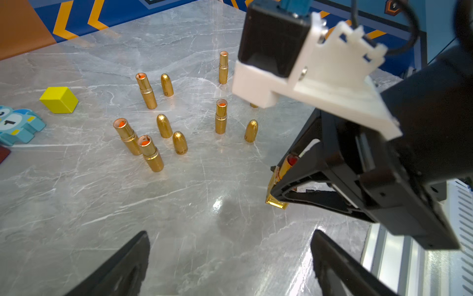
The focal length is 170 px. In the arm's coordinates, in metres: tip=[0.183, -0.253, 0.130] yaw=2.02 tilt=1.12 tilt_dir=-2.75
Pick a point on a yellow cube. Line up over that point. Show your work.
Yellow cube: pixel (59, 99)
Spot straight below the gripper: (221, 258)
Error right in the image: about -0.264 m
Error up in the image: about 0.196 m
Image right, in the arm's axes = (cos(yaw), sin(yaw)) = (cos(2.02), sin(2.02)) = (-0.434, 0.901)
Image up, in the arm's axes = (-sin(yaw), cos(yaw)) = (-0.901, -0.434)
Move = error right * image right + error up * image up = -0.264 * (-0.434, 0.901) + 0.196 * (-0.901, -0.434) = (-0.062, -0.323) m
Goal = tip + move = (0.183, -0.253) + (-0.062, -0.323) = (0.121, -0.576) m
Distance to move = sqrt((-0.062)^2 + (-0.323)^2) = 0.329 m
Lined up before the move (within 0.02 m)? 0.329 >= 0.02, so no
